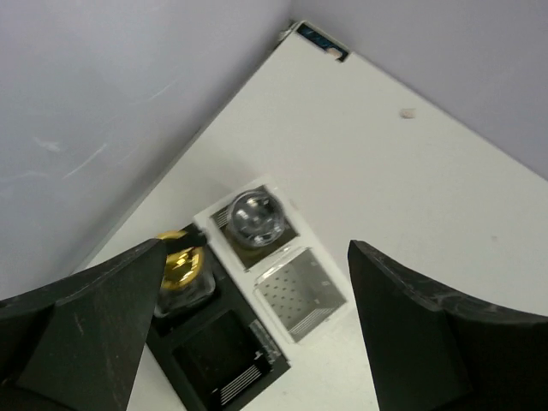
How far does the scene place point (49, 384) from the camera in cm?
7.4

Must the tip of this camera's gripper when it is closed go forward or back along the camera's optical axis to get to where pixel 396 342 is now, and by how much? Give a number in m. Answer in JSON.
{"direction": "back", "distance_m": 0.056}

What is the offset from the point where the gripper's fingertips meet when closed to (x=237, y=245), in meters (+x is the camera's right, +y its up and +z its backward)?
(-0.028, -0.024, -0.228)

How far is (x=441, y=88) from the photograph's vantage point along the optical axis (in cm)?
59.8

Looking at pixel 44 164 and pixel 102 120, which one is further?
pixel 102 120

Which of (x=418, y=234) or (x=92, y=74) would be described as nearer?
(x=92, y=74)

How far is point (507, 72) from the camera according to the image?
510mm

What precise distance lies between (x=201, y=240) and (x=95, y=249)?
8.59 inches

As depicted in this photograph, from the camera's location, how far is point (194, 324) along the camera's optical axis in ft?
1.14

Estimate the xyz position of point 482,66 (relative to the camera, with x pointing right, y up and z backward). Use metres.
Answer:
(0.339, 0.225, -0.524)

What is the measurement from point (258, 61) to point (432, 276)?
50.3 cm

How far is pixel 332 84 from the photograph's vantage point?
621mm

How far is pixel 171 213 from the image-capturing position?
1.674 feet

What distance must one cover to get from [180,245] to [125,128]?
0.516ft

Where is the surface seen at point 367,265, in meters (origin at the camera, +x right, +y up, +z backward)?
(0.036, -0.020, -0.120)

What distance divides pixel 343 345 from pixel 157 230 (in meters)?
0.32

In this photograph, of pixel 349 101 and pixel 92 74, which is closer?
pixel 92 74

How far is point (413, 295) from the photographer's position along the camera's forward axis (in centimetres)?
8.4

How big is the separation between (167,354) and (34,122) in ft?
0.80

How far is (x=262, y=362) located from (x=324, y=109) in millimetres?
435

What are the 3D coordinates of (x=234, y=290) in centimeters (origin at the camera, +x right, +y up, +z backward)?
(-3.6, -8.9, -36.4)

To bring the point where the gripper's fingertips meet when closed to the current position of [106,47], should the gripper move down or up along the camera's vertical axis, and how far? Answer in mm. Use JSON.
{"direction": "up", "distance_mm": 159}

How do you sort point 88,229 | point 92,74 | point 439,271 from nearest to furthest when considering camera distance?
point 92,74 → point 88,229 → point 439,271

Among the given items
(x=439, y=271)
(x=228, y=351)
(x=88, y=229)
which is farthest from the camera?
(x=439, y=271)

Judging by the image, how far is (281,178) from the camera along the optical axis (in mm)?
552

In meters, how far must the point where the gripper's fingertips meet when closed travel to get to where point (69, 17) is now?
0.23

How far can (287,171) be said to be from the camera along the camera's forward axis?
0.56 metres
